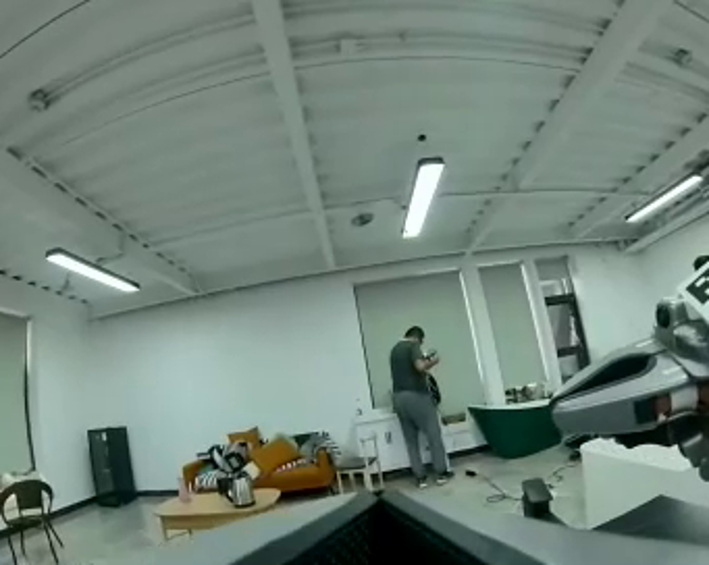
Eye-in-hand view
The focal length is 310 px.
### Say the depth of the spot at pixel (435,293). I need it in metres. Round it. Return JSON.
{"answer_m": 4.4}

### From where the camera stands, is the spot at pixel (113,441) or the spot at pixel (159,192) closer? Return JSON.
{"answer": "spot at pixel (159,192)"}

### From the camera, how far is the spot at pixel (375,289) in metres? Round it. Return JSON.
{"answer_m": 4.4}

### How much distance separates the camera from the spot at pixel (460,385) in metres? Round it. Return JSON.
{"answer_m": 3.9}

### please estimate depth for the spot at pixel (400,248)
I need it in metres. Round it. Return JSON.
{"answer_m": 4.2}

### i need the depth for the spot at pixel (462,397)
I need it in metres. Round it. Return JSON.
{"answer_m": 3.9}

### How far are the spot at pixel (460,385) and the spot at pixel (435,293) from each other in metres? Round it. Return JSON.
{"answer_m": 1.3}

